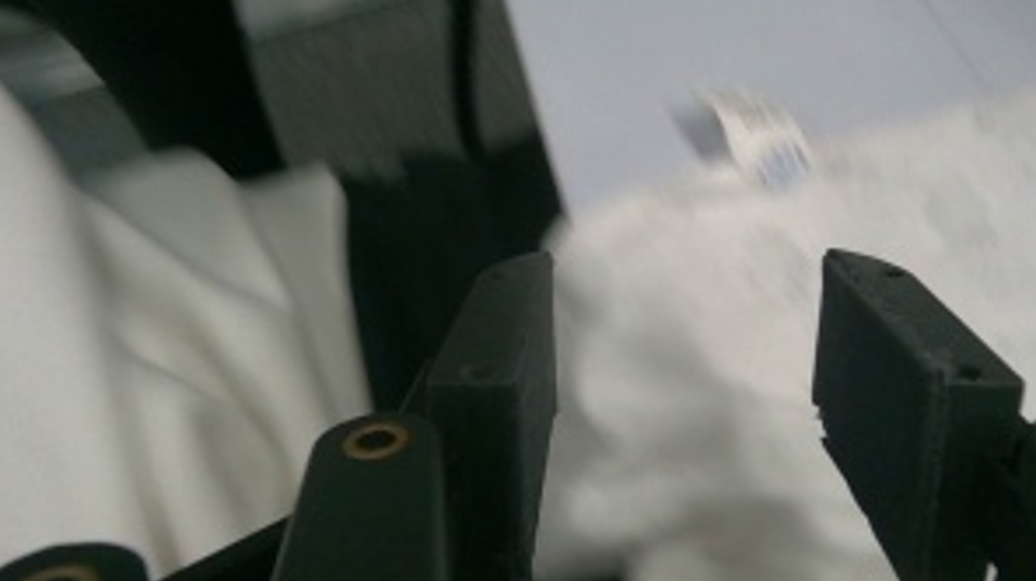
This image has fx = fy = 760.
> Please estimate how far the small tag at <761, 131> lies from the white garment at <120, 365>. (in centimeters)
17.3
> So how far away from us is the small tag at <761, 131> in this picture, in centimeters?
18.9
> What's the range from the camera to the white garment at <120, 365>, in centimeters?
19.4
